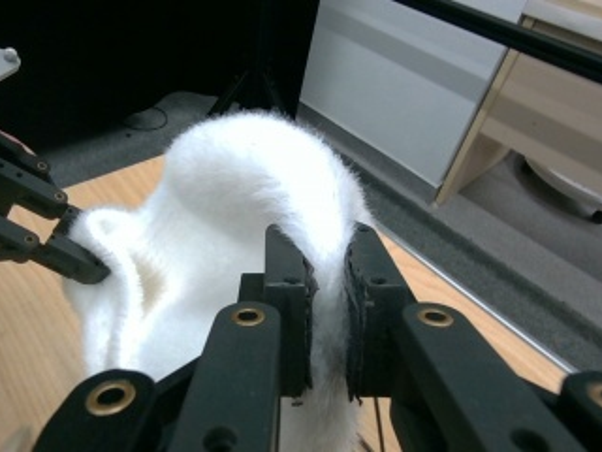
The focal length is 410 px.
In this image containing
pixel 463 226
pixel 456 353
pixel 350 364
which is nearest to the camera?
pixel 456 353

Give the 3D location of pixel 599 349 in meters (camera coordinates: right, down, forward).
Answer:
(0.847, 0.351, 1.197)

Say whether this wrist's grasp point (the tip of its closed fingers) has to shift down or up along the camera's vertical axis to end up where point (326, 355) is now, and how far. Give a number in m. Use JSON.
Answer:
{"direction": "down", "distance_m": 0.022}

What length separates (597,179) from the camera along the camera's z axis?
1170 millimetres

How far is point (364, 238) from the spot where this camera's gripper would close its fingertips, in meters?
0.01

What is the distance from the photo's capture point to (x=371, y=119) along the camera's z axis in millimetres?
1604

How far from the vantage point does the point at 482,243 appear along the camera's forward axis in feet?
4.75

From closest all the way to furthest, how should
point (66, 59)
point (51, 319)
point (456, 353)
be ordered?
point (456, 353)
point (51, 319)
point (66, 59)

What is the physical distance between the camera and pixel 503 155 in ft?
5.96

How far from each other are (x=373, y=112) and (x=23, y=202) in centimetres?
147.9

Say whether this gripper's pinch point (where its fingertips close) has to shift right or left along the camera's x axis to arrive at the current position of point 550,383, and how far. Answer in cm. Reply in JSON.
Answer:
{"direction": "right", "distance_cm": 23.9}

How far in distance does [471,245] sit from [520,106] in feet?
1.54

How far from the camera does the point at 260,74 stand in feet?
4.86

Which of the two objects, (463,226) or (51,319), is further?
(463,226)

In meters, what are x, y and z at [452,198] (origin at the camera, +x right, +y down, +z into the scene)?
(0.582, -0.105, 1.606)

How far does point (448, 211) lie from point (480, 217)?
0.394ft

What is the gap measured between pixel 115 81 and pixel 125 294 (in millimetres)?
1504

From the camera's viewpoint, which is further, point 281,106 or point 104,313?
point 281,106

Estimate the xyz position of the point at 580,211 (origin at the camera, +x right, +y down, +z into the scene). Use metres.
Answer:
(1.103, -0.056, 1.661)

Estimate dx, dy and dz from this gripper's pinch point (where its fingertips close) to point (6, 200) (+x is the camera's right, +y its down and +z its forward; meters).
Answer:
(-0.176, -0.021, 0.118)

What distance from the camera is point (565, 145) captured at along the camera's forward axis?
119.1 cm

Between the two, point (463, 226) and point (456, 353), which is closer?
point (456, 353)

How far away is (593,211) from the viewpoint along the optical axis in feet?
5.44

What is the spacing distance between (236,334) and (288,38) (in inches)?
58.23

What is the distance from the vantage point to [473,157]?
1504 millimetres

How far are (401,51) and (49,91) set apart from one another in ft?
3.92

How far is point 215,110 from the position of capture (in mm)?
1526
